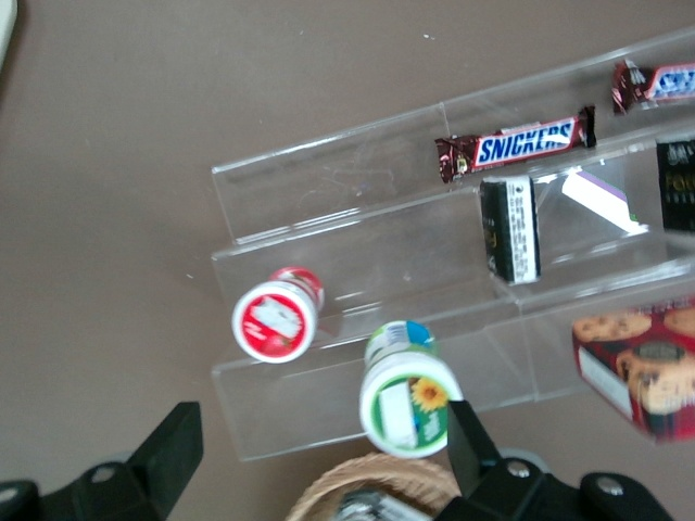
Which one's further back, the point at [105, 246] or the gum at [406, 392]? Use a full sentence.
Looking at the point at [105, 246] and the gum at [406, 392], the one further back is the point at [105, 246].
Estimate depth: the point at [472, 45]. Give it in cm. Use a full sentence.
The point at [472, 45] lies at roughly 40.4 centimetres from the camera.
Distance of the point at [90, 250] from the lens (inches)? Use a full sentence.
The point at [90, 250] lies at roughly 17.9 inches from the camera.
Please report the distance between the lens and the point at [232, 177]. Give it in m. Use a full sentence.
The camera is separated from the point at [232, 177] by 0.435 metres.
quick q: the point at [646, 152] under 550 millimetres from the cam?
yes
